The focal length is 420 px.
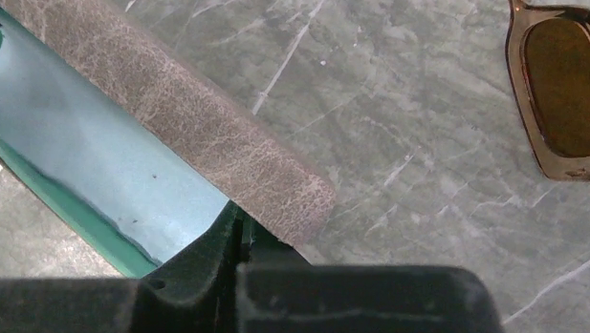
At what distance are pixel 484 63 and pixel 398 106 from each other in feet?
0.13

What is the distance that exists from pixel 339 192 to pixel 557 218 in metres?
0.09

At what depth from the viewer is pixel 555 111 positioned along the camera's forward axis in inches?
6.32

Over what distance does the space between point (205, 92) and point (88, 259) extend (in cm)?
12.6

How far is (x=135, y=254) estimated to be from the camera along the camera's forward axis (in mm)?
171

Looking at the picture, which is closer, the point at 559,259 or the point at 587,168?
the point at 587,168

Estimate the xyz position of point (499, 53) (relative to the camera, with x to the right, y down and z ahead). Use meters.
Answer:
(0.085, -0.047, 0.177)

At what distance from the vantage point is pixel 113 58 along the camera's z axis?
96 mm

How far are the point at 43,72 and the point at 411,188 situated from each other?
16.7 cm

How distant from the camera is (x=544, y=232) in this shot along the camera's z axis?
17.6 centimetres

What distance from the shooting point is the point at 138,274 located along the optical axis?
165 millimetres

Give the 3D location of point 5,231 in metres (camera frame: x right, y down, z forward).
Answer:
(-0.134, 0.030, 0.182)

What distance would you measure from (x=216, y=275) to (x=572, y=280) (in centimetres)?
16.3

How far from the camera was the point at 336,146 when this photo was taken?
178 mm

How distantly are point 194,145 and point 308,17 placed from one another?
0.11 metres

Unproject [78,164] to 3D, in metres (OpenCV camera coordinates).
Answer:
(-0.094, -0.001, 0.174)

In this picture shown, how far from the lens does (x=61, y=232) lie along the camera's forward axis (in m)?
0.18

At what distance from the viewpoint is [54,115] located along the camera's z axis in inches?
6.82

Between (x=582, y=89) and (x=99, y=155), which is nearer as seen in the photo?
(x=582, y=89)

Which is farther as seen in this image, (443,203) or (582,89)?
(443,203)

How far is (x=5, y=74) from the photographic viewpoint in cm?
17.4
